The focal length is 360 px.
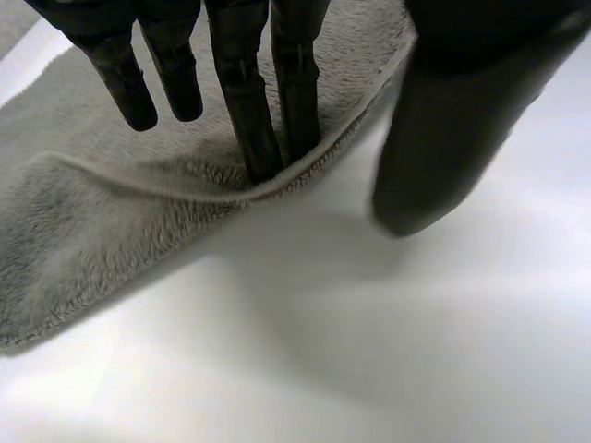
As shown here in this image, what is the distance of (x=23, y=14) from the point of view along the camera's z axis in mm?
606

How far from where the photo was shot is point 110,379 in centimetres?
24.8

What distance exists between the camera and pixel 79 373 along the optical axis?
25.4cm

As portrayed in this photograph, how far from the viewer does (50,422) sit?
0.798ft

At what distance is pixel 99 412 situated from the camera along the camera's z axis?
0.24 metres

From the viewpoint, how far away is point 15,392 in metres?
0.26
